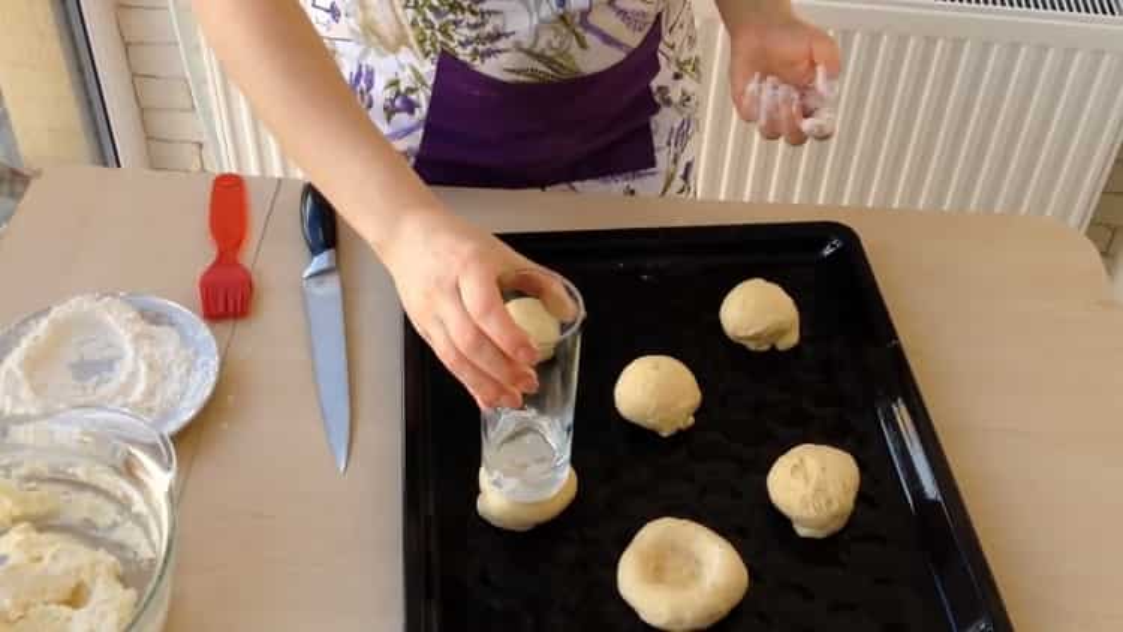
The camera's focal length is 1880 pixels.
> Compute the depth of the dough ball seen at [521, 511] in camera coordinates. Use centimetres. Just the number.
140.7
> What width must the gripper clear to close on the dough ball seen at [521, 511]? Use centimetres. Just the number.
7.2
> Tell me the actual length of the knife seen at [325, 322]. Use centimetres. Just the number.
24.3
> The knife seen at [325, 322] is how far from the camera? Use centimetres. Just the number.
157.4
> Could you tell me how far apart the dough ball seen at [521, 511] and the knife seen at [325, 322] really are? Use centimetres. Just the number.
27.5
